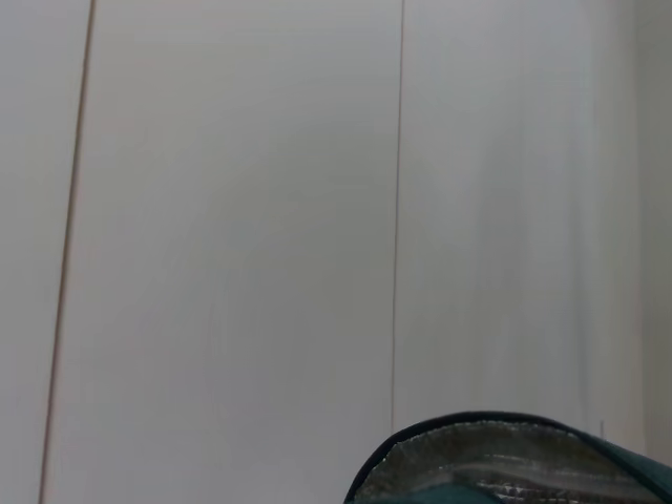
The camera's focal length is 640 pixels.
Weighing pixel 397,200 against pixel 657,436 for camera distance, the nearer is pixel 397,200.
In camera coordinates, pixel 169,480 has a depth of 44.6 cm.
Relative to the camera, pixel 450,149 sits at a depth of 81.0 cm.
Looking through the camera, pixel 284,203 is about 55.5 cm away.
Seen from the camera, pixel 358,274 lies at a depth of 63.6 cm.
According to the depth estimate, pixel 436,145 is 78.1 cm from the camera.
